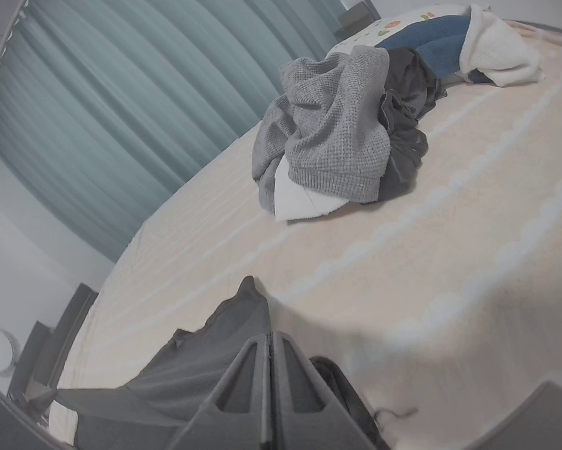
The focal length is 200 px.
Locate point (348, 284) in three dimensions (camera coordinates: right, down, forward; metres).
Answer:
(0.053, 0.046, 0.148)

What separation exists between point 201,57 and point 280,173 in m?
1.33

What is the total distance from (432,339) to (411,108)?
26.4 centimetres

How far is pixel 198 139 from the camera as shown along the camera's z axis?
50.98 inches

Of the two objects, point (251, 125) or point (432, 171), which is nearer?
point (432, 171)

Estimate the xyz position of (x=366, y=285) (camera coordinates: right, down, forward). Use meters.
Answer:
(0.064, 0.044, 0.138)

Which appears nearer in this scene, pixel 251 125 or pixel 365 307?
pixel 365 307

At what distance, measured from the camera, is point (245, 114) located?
48.73 inches

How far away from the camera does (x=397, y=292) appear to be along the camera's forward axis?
121 mm

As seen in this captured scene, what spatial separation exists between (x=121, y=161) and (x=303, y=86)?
1.74 metres

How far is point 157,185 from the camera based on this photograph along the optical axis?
1460 millimetres

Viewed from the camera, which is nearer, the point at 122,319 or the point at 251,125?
the point at 122,319

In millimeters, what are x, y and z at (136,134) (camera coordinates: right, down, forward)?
(-1056, -682, 1186)

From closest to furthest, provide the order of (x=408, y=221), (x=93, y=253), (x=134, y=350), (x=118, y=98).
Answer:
1. (x=408, y=221)
2. (x=134, y=350)
3. (x=118, y=98)
4. (x=93, y=253)

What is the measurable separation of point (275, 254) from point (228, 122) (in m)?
1.31

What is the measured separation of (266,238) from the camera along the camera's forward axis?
0.25 m

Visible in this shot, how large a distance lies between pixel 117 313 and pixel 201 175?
2.336 feet

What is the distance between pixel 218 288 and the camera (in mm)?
240

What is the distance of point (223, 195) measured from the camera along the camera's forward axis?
479 mm

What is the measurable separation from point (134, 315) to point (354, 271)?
450 mm

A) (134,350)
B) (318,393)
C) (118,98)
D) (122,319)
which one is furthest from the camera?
(118,98)

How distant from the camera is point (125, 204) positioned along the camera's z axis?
1.53m

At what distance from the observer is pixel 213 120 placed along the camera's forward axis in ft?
4.03
